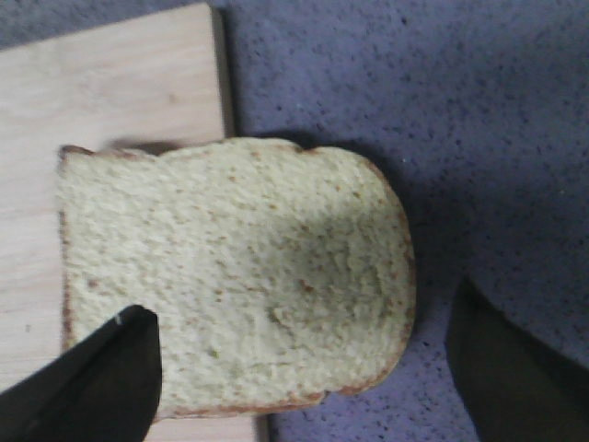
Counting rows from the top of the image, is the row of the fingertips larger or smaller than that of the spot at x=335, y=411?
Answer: smaller
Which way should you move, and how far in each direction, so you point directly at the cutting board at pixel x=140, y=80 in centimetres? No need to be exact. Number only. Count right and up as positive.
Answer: [-7, 5]
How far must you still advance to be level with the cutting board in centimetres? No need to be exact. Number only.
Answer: 12
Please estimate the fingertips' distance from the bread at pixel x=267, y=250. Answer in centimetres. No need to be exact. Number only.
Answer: 7
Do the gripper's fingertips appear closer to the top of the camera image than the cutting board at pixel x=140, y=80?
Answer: no
